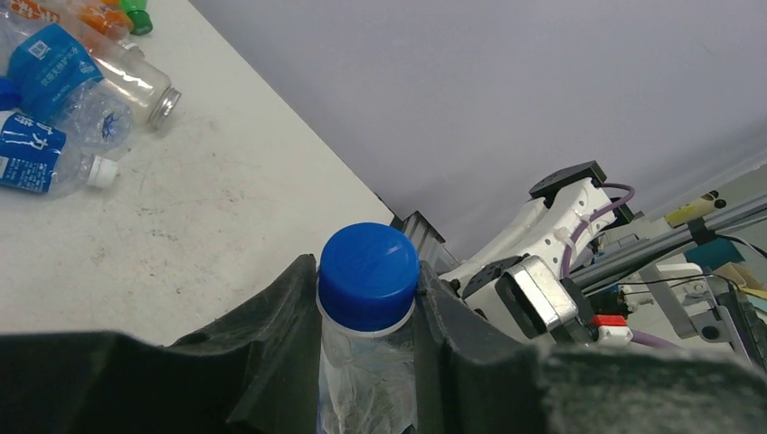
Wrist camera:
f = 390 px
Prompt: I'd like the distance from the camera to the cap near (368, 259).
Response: 12.0 cm.

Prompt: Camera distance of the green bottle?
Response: 53.7 cm.

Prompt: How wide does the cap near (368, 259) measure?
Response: 2.9 cm.

